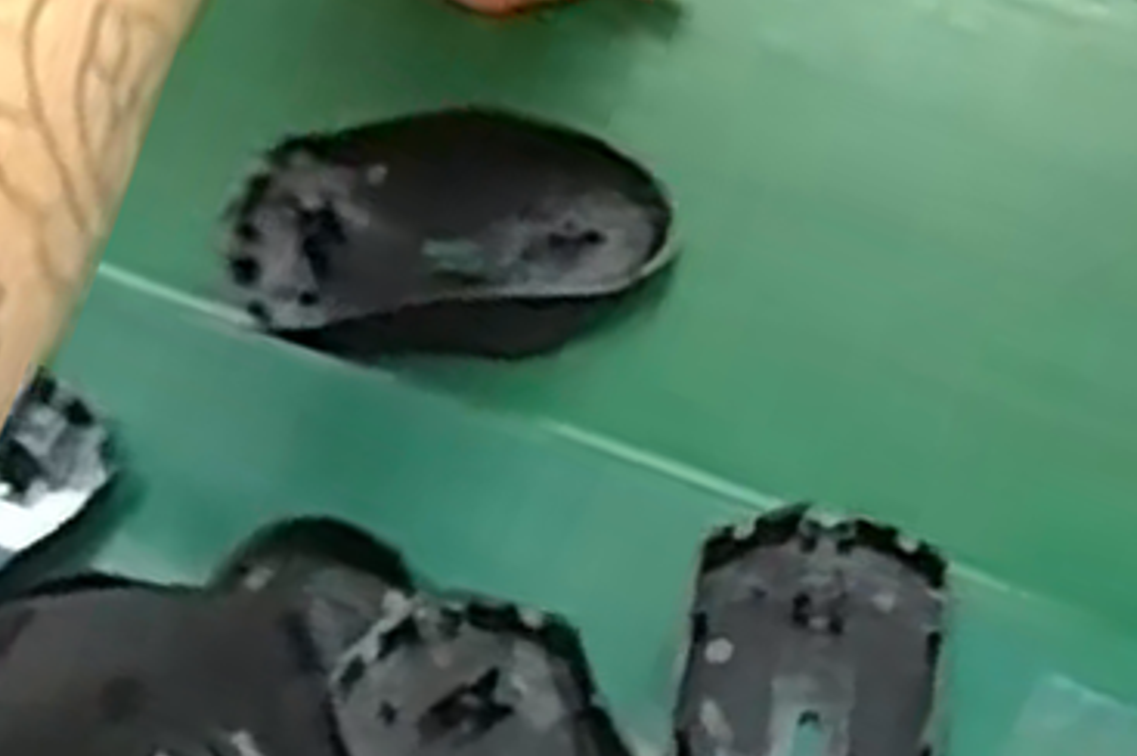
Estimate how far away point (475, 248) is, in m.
0.55
